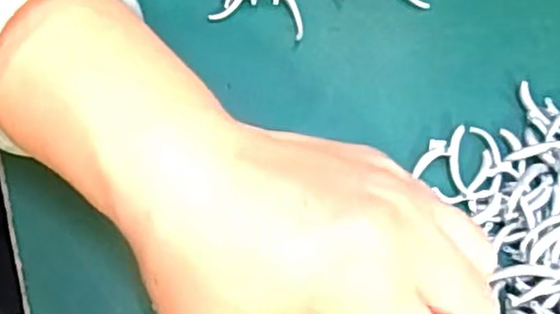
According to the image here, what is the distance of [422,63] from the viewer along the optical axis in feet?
0.908

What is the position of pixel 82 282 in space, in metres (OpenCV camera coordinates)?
(-0.069, 0.044, 0.235)

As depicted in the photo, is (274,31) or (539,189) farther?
(274,31)

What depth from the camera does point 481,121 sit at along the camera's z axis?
0.266 meters

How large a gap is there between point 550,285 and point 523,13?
0.386 ft

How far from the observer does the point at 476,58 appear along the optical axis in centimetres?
27.9

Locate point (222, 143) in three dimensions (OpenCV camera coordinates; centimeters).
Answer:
(-1.7, -0.4, 20.0)

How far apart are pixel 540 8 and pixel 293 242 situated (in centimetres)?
17.7

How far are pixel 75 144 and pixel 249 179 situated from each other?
0.053 meters

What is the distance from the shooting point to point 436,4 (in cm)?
28.8

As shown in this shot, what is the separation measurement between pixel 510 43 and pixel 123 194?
0.576ft

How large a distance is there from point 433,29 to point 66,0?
14.9cm

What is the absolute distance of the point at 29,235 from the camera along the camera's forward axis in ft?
0.783

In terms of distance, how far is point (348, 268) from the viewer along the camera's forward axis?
17.3cm

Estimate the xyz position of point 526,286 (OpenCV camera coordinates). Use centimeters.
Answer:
(8.3, 4.4, 23.5)

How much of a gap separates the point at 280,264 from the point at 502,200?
11.0cm

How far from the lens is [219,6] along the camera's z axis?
27.8 cm

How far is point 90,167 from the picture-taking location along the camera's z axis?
0.652 feet

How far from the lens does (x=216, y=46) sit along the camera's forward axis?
0.898 ft
